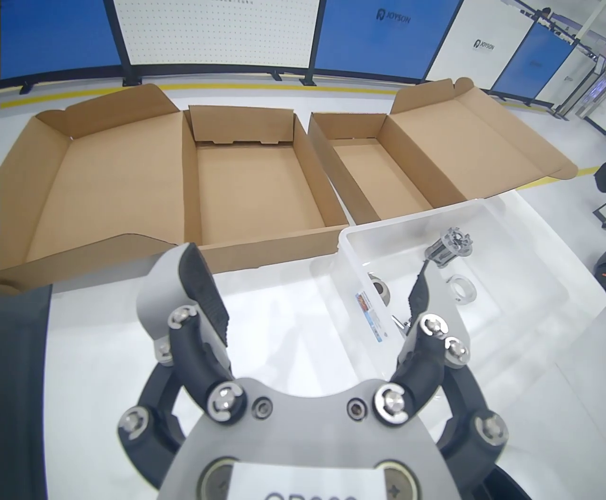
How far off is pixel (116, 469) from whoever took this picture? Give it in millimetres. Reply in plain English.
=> Pixel (116, 469) appears at a camera distance of 188 millimetres.
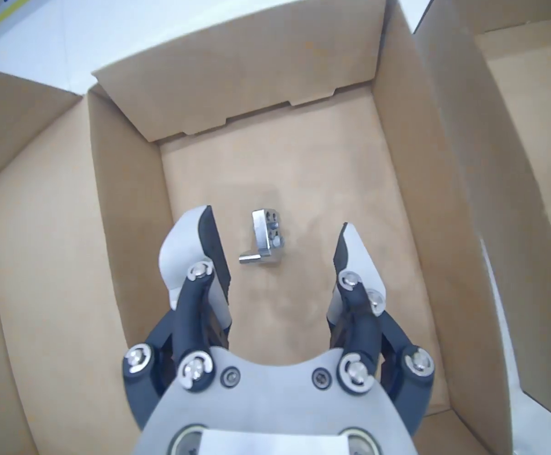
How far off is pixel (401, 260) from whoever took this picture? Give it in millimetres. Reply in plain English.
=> Pixel (401, 260) appears at a camera distance of 170 millimetres.
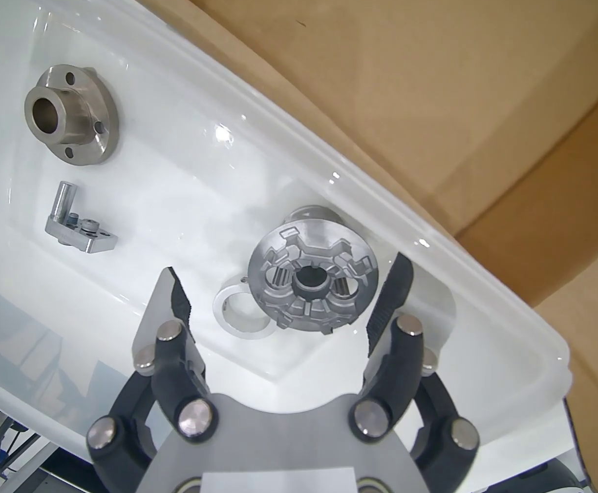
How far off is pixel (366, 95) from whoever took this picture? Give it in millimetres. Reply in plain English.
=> Pixel (366, 95) appears at a camera distance of 119 millimetres.
